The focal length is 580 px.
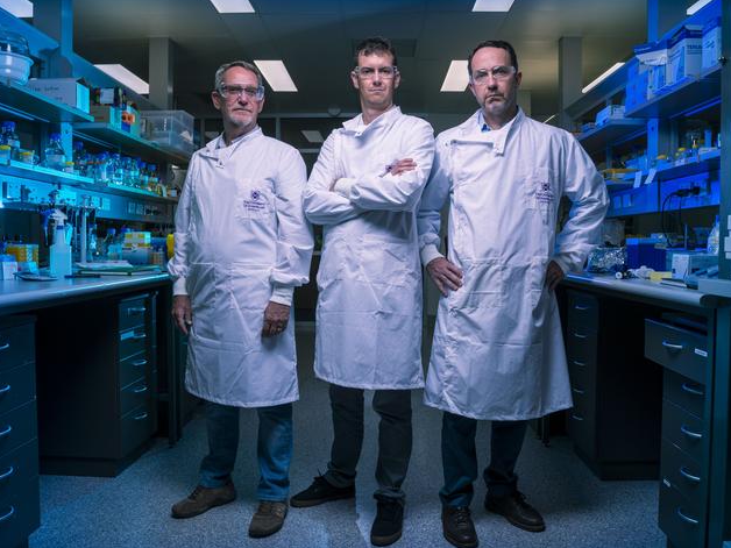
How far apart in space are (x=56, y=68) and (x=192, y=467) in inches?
99.6

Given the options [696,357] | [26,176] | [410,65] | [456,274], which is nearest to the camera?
[696,357]

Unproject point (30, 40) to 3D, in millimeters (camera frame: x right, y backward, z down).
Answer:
(-1874, -3260, -1310)

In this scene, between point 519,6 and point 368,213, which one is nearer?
point 368,213

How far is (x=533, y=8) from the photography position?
4.54 m

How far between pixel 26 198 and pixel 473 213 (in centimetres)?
244

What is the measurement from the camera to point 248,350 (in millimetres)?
1841

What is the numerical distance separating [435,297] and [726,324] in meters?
5.72

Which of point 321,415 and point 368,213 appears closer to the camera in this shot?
point 368,213

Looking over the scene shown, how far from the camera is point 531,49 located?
17.9 ft

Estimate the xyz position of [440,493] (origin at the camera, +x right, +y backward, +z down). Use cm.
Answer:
(25, -191, 73)

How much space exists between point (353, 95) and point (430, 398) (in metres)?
5.74

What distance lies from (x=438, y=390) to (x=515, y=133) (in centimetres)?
85

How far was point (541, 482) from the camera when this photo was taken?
230 cm

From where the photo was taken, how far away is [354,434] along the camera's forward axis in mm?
1973

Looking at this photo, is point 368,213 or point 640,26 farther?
point 640,26

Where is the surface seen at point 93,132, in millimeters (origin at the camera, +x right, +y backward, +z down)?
(-1671, -3574, -873)

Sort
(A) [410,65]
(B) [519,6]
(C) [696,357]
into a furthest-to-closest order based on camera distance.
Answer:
(A) [410,65]
(B) [519,6]
(C) [696,357]

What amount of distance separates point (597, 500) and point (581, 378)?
1.71 feet

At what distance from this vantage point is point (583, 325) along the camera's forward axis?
8.05 feet

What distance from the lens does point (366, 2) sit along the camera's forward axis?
4450 millimetres

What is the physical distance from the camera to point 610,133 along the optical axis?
3.82 m

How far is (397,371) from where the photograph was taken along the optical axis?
1783 millimetres
